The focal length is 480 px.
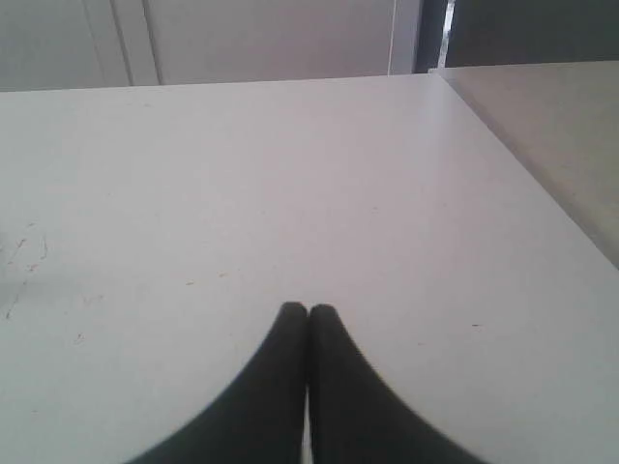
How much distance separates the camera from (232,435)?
0.208 feet

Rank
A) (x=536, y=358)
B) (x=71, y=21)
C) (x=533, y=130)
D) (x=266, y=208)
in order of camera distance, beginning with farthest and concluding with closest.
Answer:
1. (x=71, y=21)
2. (x=533, y=130)
3. (x=266, y=208)
4. (x=536, y=358)

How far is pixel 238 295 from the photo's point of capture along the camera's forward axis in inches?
13.54

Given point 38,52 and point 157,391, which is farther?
point 38,52

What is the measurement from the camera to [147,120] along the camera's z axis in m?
0.591

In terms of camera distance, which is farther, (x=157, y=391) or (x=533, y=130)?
(x=533, y=130)

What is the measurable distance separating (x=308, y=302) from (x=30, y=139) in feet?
1.816

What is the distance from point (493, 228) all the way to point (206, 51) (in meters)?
0.734

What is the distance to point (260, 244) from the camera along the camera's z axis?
391 mm

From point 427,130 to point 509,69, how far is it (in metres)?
0.284

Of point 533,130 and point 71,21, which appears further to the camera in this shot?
point 71,21

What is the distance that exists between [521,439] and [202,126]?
1.507 feet

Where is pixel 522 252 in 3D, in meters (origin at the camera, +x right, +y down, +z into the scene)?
(0.168, 0.032, 0.377)

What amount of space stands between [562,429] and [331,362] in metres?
0.234

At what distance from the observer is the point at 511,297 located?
338mm

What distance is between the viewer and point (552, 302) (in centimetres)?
33.4

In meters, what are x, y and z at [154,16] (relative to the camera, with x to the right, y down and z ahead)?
(-0.289, -0.367, 0.903)

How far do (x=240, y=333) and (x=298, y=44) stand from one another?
2.528 ft

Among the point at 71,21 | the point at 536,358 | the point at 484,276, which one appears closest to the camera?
the point at 536,358

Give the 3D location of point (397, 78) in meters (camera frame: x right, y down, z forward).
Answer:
(0.130, -0.196, 0.700)

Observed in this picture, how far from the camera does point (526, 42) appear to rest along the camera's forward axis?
2.833 ft

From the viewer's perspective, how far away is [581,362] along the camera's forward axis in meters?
0.293

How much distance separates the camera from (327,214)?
1.390 ft
